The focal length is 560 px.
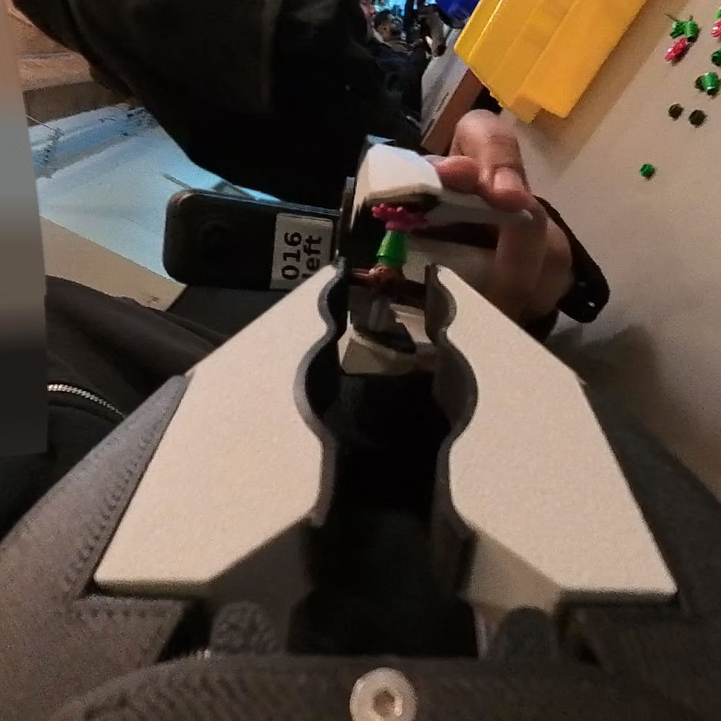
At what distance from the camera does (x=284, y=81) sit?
0.705 meters

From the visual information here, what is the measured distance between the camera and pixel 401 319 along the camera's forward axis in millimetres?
172

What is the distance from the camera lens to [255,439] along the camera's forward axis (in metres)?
0.084

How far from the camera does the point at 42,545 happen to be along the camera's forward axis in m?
0.071

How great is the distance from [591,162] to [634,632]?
382 millimetres

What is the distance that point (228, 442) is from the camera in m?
0.084

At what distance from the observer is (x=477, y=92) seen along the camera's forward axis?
2.402ft

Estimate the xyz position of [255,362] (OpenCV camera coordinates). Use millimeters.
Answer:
(-18, 0, 99)

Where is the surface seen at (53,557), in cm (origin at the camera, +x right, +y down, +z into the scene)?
(-3.6, 2.3, 7.0)

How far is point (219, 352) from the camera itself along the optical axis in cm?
10.2

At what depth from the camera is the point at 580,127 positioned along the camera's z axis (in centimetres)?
42.5

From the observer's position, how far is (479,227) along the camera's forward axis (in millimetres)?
226

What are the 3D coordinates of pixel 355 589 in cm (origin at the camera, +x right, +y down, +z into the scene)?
(-0.1, 10.3, 26.5)
